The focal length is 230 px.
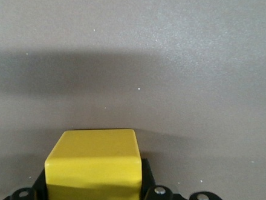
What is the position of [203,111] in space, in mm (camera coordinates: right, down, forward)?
(48, 8, 165)

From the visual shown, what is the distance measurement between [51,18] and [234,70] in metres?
0.127

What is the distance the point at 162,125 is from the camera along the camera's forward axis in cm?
16.6

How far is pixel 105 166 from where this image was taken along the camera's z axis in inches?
4.69

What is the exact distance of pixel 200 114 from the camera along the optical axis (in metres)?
0.165

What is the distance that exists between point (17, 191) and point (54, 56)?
3.38 inches

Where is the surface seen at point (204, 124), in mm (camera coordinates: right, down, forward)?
(49, 17, 166)

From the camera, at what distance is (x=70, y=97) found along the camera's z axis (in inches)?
6.33

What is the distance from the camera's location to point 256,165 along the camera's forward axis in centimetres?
17.3

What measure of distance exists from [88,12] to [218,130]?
0.119m

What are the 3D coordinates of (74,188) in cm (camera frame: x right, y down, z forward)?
(-3.0, 4.6, 12.1)

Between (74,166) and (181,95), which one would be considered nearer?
(74,166)

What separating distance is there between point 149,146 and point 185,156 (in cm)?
2.6

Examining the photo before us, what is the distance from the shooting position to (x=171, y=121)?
165mm

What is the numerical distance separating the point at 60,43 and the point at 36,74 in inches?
1.07

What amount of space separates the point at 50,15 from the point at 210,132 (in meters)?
0.136

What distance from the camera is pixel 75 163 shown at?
11.9 cm

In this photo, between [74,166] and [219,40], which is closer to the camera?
[74,166]

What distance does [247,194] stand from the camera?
177 millimetres

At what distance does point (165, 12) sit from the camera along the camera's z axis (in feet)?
0.499
